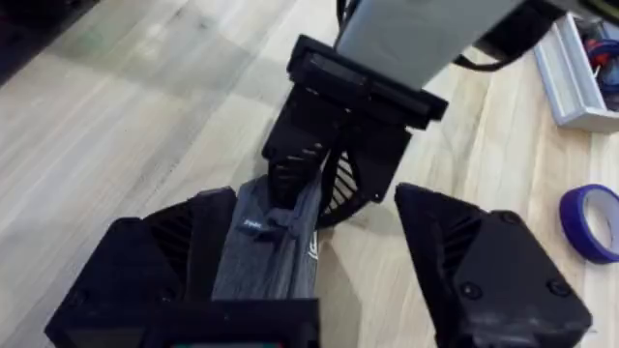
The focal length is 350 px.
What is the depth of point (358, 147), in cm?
23.0
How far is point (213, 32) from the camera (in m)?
0.372
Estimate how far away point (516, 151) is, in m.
0.457
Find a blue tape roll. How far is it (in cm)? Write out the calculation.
Location: (594, 194)
Edges: (589, 185), (589, 259)
Span in pixels = 259 - 185 = 74 px
Physical span: about 9.1 cm
Depth = focal length * physical span / span in pixels = 350 * 9.1 / 74 = 43.0 cm
